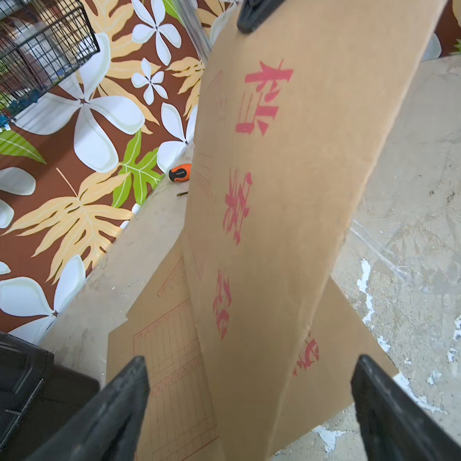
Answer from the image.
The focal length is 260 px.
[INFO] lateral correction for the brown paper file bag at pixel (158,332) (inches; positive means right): -5
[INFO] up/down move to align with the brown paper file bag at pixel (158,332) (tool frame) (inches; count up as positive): -9
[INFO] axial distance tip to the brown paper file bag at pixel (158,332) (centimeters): 21
